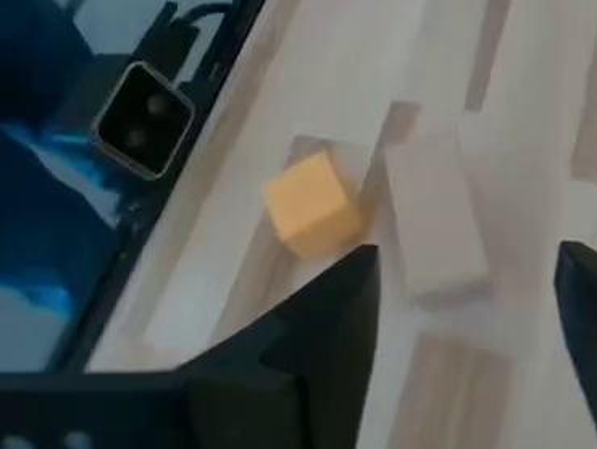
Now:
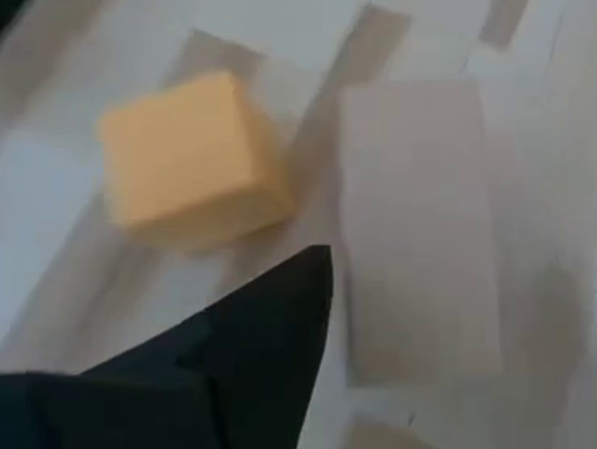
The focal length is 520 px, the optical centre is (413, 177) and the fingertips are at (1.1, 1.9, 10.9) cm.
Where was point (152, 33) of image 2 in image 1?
[272, 140]
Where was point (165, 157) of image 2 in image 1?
[298, 201]
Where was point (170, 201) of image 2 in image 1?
[303, 222]
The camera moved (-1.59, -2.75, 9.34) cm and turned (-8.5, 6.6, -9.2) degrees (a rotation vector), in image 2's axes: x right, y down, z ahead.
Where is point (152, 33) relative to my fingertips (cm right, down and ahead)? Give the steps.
Same point in image 1: (272, 140)
Lens distortion: small
With the camera's turn undone = (272, 140) rotated by (8.5, -6.6, 9.2) degrees = (216, 29)
Parallax in x = 216 − 152 = 64 px
Pixels from centre = 216 − 413 = -197 px
Depth = (focal length × move right − pixels from centre × move ahead) / parallax = (520 × (-1.59) − (-197) × 9.34) / 64 = (-826.8 − (-1839.98)) / 64 = 1013.18 / 64 = 15.8 cm
Right of the camera = (x − centre x) × depth / focal length = (152 − 413) × 15.8 / 520 = -7.9 cm
Down from the camera = (y − centre y) × depth / focal length = (33 − 177) × 15.8 / 520 = -4.4 cm
Offset = (right, down, depth) − fingertips = (-7.9, -4.4, 15.8) − (1.1, 1.9, 10.9) = (-9.0, -6.3, 4.9) cm
Would the fingertips close on that exact spot? no
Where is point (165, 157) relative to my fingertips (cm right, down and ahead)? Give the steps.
Same point in image 1: (298, 201)
Lens distortion: small
With the camera's turn undone = (298, 201) rotated by (8.5, -6.6, 9.2) degrees = (236, 99)
Parallax in x = 236 − 165 = 71 px
Pixels from centre = 236 − 413 = -177 px
Depth = (focal length × move right − pixels from centre × move ahead) / parallax = (520 × (-1.59) − (-177) × 9.34) / 71 = (-826.8 − (-1653.18)) / 71 = 826.38 / 71 = 11.6 cm
Right of the camera = (x − centre x) × depth / focal length = (165 − 413) × 11.6 / 520 = -5.5 cm
Down from the camera = (y − centre y) × depth / focal length = (157 − 177) × 11.6 / 520 = -0.4 cm
Offset = (right, down, depth) − fingertips = (-5.5, -0.4, 11.6) − (1.1, 1.9, 10.9) = (-6.6, -2.3, 0.7) cm
Would the fingertips close on that exact spot? no
